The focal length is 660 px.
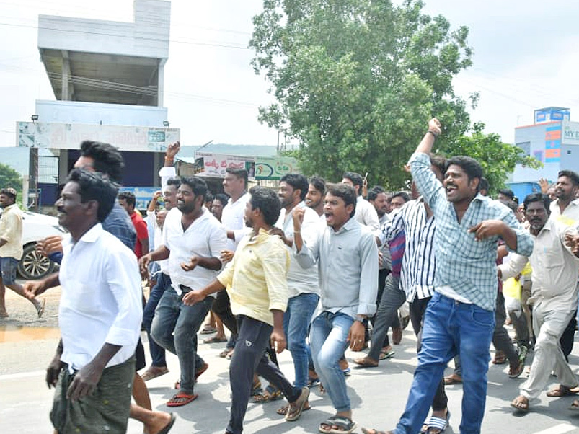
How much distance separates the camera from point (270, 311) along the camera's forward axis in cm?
458

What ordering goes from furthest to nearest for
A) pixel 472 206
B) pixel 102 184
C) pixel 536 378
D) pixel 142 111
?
pixel 142 111 → pixel 536 378 → pixel 472 206 → pixel 102 184

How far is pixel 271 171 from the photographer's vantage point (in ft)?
114

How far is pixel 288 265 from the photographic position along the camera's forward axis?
468 centimetres

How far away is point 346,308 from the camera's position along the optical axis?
481 cm

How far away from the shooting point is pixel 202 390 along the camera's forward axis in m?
5.84

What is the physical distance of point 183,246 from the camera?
5.49 m

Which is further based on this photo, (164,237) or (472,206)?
(164,237)

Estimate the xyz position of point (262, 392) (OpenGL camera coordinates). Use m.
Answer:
(-0.23, -1.51, -5.66)

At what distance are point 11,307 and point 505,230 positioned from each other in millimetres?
8021

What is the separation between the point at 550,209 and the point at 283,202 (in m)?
2.63

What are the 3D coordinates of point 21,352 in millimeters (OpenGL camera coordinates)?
(-2963, -1494, -7301)

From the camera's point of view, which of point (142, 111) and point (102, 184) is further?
point (142, 111)

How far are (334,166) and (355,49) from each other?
13.4 feet

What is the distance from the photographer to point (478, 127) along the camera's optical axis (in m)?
25.1

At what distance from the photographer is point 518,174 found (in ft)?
207

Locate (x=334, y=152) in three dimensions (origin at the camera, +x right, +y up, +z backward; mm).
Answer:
(1554, 2204, -22821)

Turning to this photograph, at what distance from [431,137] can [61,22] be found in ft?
84.8

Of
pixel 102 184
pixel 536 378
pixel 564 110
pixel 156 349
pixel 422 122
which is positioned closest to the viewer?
pixel 102 184

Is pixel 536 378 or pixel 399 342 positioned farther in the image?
pixel 399 342

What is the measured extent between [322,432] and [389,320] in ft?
7.22

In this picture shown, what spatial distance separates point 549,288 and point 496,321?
111 centimetres

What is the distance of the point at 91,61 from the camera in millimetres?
29417
